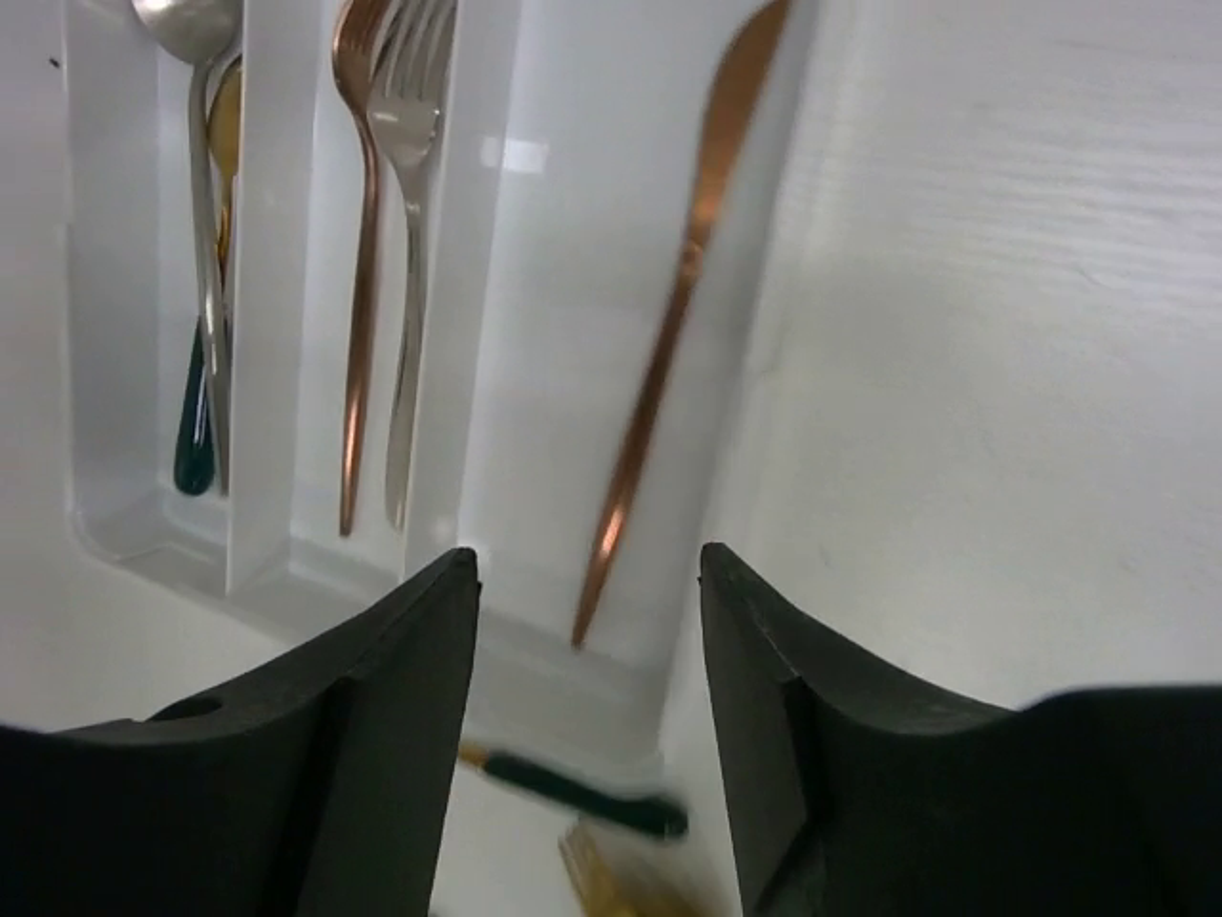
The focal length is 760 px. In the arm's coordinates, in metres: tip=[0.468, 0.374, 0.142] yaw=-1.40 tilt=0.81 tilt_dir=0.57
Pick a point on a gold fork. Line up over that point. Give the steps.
Gold fork: at (354, 56)
Going straight down, the gripper lands at: (722, 478)
Error right in the image ~ -0.121 m
Error up in the image ~ 0.141 m
Image right, in the arm's axes = (cos(yaw), sin(yaw)) = (cos(-1.40), sin(-1.40)) = (0.170, -0.985)
Image up, in the arm's axes = (-sin(yaw), cos(yaw)) = (0.985, 0.170)
Move = error right * image right + error up * image up = -0.121 * (0.170, -0.985) + 0.141 * (0.985, 0.170) = (0.118, 0.143) m
Goal = tip + move = (0.468, 0.374) + (0.118, 0.143) = (0.586, 0.517) m
Distance to move = sqrt(0.118**2 + 0.143**2) = 0.185 m
Lined up already (within 0.02 m)? 0.185 >= 0.02, so no
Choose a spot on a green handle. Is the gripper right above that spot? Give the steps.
Green handle: at (193, 449)
Going straight down, the gripper lands at: (722, 478)
Error right in the image ~ -0.226 m
Error up in the image ~ 0.003 m
Image right, in the arm's axes = (cos(yaw), sin(yaw)) = (cos(-1.40), sin(-1.40)) = (0.170, -0.985)
Image up, in the arm's axes = (-sin(yaw), cos(yaw)) = (0.985, 0.170)
Move = error right * image right + error up * image up = -0.226 * (0.170, -0.985) + 0.003 * (0.985, 0.170) = (-0.035, 0.223) m
Goal = tip + move = (0.468, 0.374) + (-0.035, 0.223) = (0.433, 0.597) m
Distance to move = sqrt((-0.035)**2 + 0.223**2) = 0.226 m
Lined up (within 0.02 m)? 0.226 >= 0.02, so no
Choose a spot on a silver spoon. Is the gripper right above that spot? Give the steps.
Silver spoon: at (193, 29)
Going straight down, the gripper lands at: (722, 478)
Error right in the image ~ -0.190 m
Error up in the image ~ 0.160 m
Image right, in the arm's axes = (cos(yaw), sin(yaw)) = (cos(-1.40), sin(-1.40)) = (0.170, -0.985)
Image up, in the arm's axes = (-sin(yaw), cos(yaw)) = (0.985, 0.170)
Move = error right * image right + error up * image up = -0.190 * (0.170, -0.985) + 0.160 * (0.985, 0.170) = (0.125, 0.214) m
Goal = tip + move = (0.468, 0.374) + (0.125, 0.214) = (0.593, 0.588) m
Distance to move = sqrt(0.125**2 + 0.214**2) = 0.248 m
Lined up (within 0.02 m)? 0.248 >= 0.02, so no
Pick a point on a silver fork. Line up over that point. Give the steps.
Silver fork: at (413, 62)
Going straight down, the gripper lands at: (722, 478)
Error right in the image ~ -0.098 m
Error up in the image ~ 0.136 m
Image right, in the arm's axes = (cos(yaw), sin(yaw)) = (cos(-1.40), sin(-1.40)) = (0.170, -0.985)
Image up, in the arm's axes = (-sin(yaw), cos(yaw)) = (0.985, 0.170)
Move = error right * image right + error up * image up = -0.098 * (0.170, -0.985) + 0.136 * (0.985, 0.170) = (0.117, 0.120) m
Goal = tip + move = (0.468, 0.374) + (0.117, 0.120) = (0.585, 0.494) m
Distance to move = sqrt(0.117**2 + 0.120**2) = 0.168 m
Lined up already (within 0.02 m)? 0.168 >= 0.02, so no
